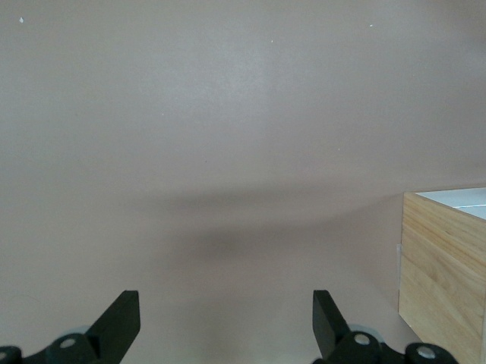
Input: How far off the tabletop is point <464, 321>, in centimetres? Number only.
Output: 16.2
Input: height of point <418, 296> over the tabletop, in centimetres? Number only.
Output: 5.9
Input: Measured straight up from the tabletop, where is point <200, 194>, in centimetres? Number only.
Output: 0.0
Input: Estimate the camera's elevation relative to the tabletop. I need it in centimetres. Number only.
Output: 52.1
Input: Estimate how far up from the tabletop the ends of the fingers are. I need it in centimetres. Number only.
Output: 37.3
